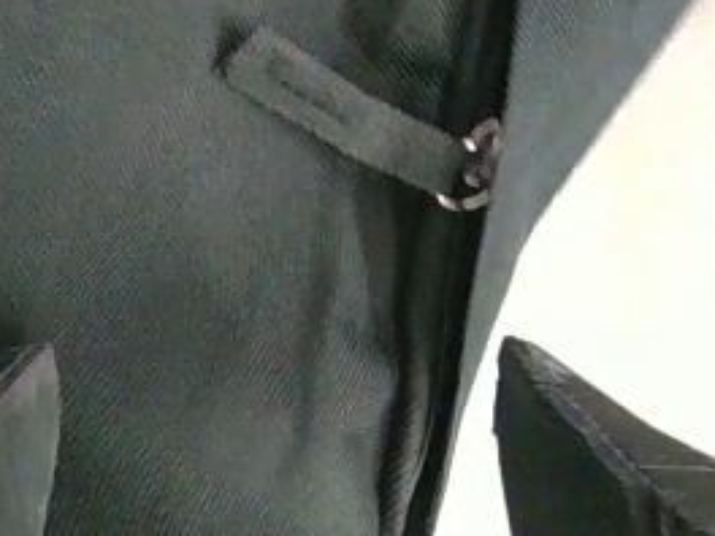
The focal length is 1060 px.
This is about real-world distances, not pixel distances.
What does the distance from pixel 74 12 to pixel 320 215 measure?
6.0 centimetres

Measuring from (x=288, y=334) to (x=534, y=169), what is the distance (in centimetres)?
5.3

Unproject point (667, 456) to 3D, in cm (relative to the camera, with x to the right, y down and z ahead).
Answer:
(2.9, 1.8, 10.5)

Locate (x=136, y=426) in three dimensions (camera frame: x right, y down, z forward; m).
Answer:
(-0.036, 0.026, 0.172)

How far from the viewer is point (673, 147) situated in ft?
1.044

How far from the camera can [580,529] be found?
10.9 cm

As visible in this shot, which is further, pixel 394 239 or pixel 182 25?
pixel 394 239

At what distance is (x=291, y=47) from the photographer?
177 mm

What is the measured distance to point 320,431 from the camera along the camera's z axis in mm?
201

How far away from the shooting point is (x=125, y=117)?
16.3 cm

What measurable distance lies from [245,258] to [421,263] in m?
0.038

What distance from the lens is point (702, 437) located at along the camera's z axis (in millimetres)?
374

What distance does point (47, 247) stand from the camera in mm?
157

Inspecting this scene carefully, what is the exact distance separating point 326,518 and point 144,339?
0.178 feet

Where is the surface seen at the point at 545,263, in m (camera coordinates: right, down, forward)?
(0.048, -0.001, 0.280)

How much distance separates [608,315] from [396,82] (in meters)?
0.143

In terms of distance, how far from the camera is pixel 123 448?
0.560 ft

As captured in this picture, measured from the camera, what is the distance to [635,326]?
323 millimetres

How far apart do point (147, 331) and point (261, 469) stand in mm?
37
